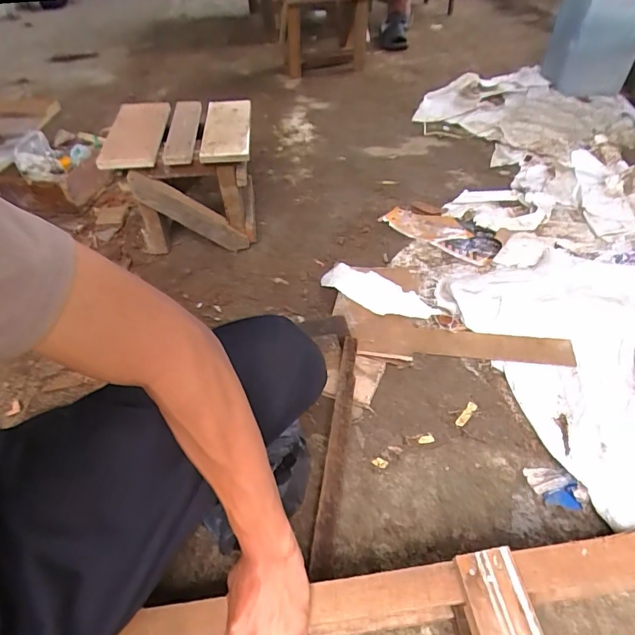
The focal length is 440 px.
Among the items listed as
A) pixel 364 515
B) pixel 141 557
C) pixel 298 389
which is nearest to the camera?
pixel 141 557

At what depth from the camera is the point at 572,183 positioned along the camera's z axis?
122.8cm

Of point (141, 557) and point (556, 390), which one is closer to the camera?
point (141, 557)

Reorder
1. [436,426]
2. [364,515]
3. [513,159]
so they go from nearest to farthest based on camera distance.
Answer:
[364,515]
[436,426]
[513,159]

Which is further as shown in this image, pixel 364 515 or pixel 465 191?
pixel 465 191

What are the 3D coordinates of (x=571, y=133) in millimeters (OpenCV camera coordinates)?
(871, -633, 1511)

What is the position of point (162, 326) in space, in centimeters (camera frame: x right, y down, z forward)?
(-11.5, 0.7, 32.5)

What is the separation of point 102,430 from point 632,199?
1.366 m

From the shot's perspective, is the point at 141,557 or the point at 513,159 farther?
the point at 513,159

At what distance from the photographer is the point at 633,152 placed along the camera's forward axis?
1386mm

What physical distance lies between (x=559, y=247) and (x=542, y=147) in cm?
56.4

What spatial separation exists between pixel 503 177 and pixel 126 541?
134.5 centimetres

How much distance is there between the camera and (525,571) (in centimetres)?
46.1

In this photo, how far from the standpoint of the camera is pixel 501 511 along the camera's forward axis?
642 mm

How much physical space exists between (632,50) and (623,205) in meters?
0.974

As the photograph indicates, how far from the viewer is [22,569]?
0.360 meters

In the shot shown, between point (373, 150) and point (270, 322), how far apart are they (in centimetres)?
116.3

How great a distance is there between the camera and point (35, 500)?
1.260ft

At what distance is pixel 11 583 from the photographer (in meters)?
0.354

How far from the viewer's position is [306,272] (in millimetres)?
1078

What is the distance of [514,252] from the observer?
1.049 m

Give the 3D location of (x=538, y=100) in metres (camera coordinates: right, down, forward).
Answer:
(0.867, -0.852, 1.727)

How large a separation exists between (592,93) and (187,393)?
219.3 centimetres
